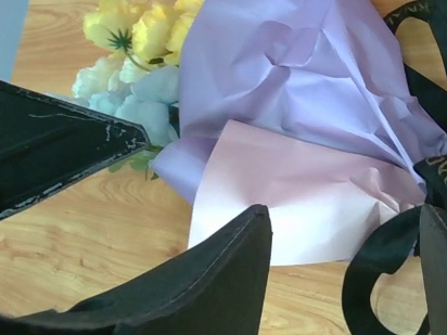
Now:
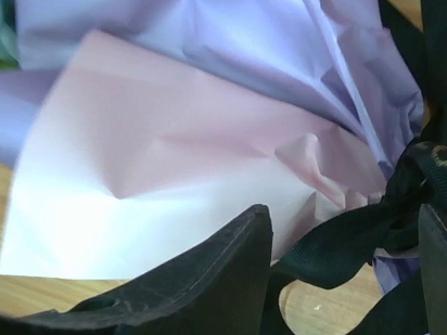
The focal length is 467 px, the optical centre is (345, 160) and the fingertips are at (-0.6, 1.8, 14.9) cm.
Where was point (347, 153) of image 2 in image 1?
[397, 178]
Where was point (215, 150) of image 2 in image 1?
[311, 182]
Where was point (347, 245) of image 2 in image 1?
[400, 237]
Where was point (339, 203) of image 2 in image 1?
[395, 209]
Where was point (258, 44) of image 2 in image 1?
[330, 116]
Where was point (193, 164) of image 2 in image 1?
[298, 191]
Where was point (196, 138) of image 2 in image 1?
[298, 176]
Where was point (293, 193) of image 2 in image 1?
[363, 203]
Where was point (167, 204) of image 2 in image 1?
[284, 215]
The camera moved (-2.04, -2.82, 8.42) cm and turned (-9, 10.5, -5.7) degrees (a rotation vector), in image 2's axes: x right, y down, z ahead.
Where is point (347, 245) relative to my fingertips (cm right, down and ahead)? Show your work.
Match in image 1: (400, 237)
Lens distortion: small
Corrected for the turn = (400, 237) rotated by (9, -10.5, 5.7) degrees = (310, 163)
Shift in y = 163 - 245 = -82 px
Pixels from centre = 163 - 160 = 3 px
Depth = (focal length × move down - pixels from centre × move ahead) / shift = (467 × (-2.82) - 3 × 8.42) / (-82) = (-1316.94 - 25.26) / (-82) = -1342.2 / (-82) = 16.4 cm
Right of the camera = (x - centre x) × depth / focal length = (347 - 345) × 16.4 / 467 = 0.1 cm
Down from the camera = (y - centre y) × depth / focal length = (245 - 160) × 16.4 / 467 = 3.0 cm
From the fingertips = (right, down, depth) - fingertips = (0.1, 3.0, 16.4) - (-0.6, 1.8, 14.9) = (0.7, 1.2, 1.5) cm
Between the fingers? no
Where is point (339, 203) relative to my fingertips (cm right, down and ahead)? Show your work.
Match in image 1: (395, 209)
Lens distortion: small
Corrected for the turn = (395, 209) rotated by (9, -10.5, 5.7) degrees = (308, 136)
Shift in y = 136 - 203 = -67 px
Pixels from centre = 136 - 160 = -24 px
Depth = (focal length × move down - pixels from centre × move ahead) / shift = (467 × (-2.82) - (-24) × 8.42) / (-67) = (-1316.94 - (-202.08)) / (-67) = -1114.86 / (-67) = 16.6 cm
Right of the camera = (x - centre x) × depth / focal length = (339 - 345) × 16.6 / 467 = -0.2 cm
Down from the camera = (y - centre y) × depth / focal length = (203 - 160) × 16.6 / 467 = 1.5 cm
From the fingertips = (right, down, depth) - fingertips = (-0.2, 1.5, 16.6) - (-0.6, 1.8, 14.9) = (0.4, -0.3, 1.7) cm
Between the fingers? maybe
